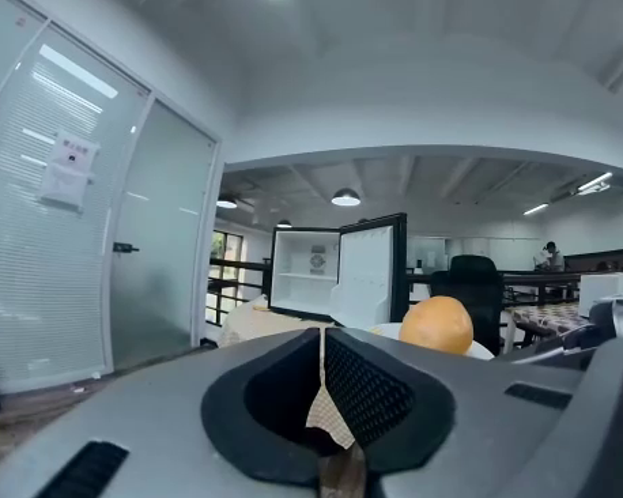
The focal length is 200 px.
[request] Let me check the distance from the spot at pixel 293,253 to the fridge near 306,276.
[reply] Roughly 0.23 metres in a straight line.
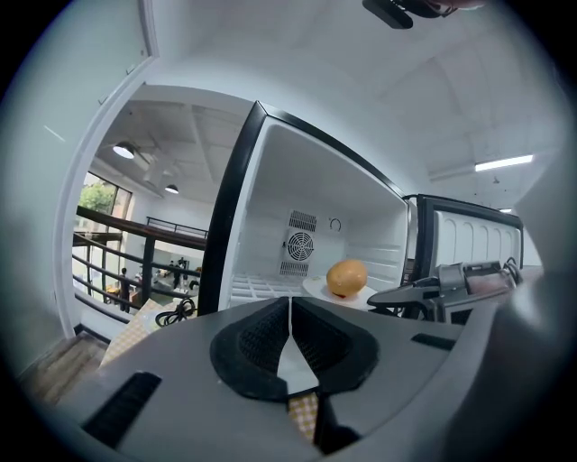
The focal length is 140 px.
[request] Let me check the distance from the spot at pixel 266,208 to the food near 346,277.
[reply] Roughly 0.25 metres in a straight line.
